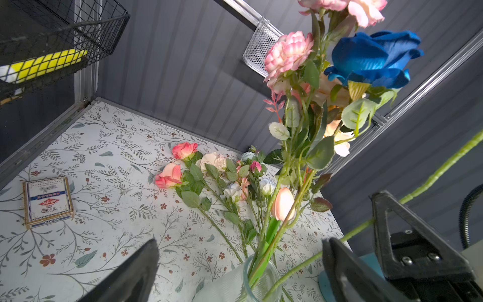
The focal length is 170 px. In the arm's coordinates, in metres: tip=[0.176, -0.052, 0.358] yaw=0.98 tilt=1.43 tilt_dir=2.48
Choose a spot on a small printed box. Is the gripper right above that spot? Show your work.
Small printed box: pixel (49, 208)
Where the gripper would land: below the picture
Error right in the picture ≈ -0.231 m
Error up in the picture ≈ 0.157 m
Picture right, in the arm's axes = (cos(yaw), sin(yaw)) = (cos(0.98), sin(0.98)) = (0.557, 0.830)
Picture up, in the arm's axes = (-sin(yaw), cos(yaw)) = (-0.830, 0.557)
Move = error right × picture right + error up × picture up = -0.231 × (0.557, 0.830) + 0.157 × (-0.830, 0.557) = (-0.259, -0.104) m
New position = tip + move = (0.176, -0.052) + (-0.259, -0.104) = (-0.083, -0.156) m
Length of the move = √((-0.259)² + (-0.104)²) = 0.279 m
Lined up (within 0.02 m)? 0.279 ≥ 0.02, so no
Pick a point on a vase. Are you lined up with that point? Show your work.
Vase: pixel (229, 288)
Where the gripper would land: below the picture
Error right in the picture ≈ 0.100 m
Error up in the picture ≈ 0.056 m
Picture right, in the arm's axes = (cos(yaw), sin(yaw)) = (cos(0.98), sin(0.98)) = (0.557, 0.830)
Picture up, in the arm's axes = (-sin(yaw), cos(yaw)) = (-0.830, 0.557)
Move = error right × picture right + error up × picture up = 0.100 × (0.557, 0.830) + 0.056 × (-0.830, 0.557) = (0.009, 0.114) m
New position = tip + move = (0.176, -0.052) + (0.009, 0.114) = (0.185, 0.062) m
Length of the move = √(0.009² + 0.114²) = 0.114 m
Lined up (within 0.02 m)? 0.114 ≥ 0.02, so no
